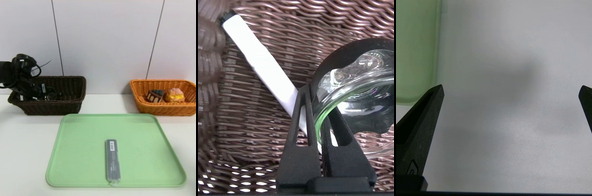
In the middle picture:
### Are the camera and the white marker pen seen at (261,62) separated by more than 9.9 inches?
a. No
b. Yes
a

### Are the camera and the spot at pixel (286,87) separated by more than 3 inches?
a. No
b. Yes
b

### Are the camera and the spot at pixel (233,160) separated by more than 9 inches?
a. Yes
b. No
b

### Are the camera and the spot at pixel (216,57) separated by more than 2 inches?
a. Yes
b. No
a

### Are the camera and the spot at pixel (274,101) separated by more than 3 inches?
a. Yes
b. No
a

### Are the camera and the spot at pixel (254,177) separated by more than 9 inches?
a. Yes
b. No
b

